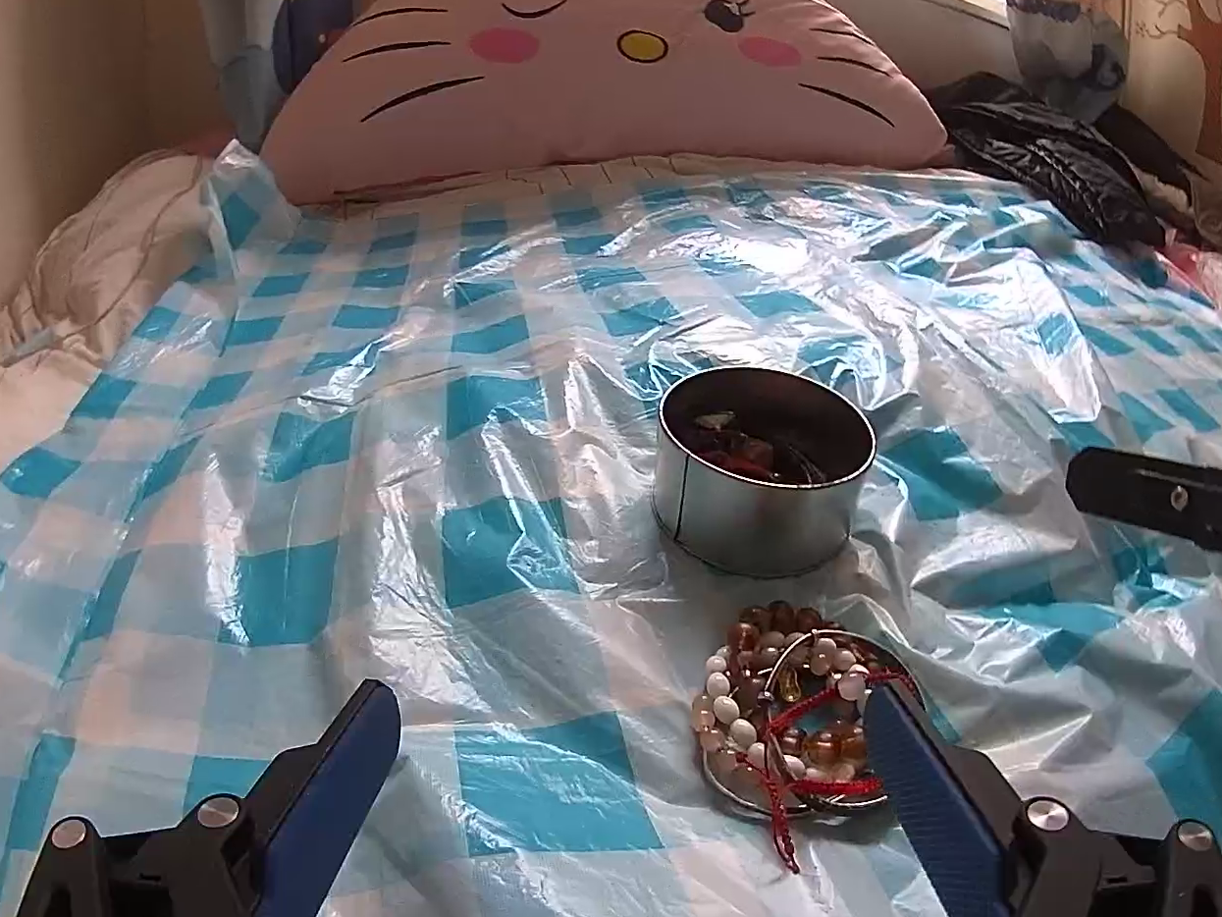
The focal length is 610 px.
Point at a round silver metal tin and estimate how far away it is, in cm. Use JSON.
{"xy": [759, 491], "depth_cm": 23.0}
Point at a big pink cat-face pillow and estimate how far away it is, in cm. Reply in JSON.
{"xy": [613, 58], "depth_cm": 67.4}
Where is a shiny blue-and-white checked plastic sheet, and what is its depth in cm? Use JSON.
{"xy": [533, 469], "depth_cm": 28.7}
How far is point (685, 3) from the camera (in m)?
0.655
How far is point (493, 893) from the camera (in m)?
0.129
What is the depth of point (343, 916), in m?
0.135
